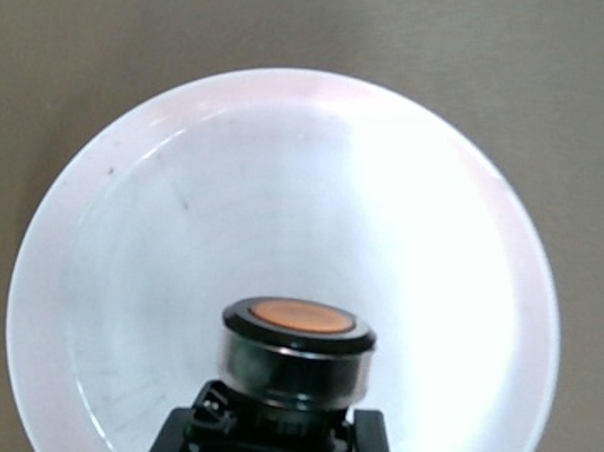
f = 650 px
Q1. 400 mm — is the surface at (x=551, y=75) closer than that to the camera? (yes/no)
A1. yes

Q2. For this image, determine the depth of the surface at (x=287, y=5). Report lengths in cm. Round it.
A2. 22 cm

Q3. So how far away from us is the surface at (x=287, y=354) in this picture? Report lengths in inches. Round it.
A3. 5 in

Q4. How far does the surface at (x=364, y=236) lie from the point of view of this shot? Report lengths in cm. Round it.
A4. 22 cm

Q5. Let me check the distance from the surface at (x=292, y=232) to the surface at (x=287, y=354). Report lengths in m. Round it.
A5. 0.09 m

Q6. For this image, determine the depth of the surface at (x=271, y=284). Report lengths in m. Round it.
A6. 0.23 m

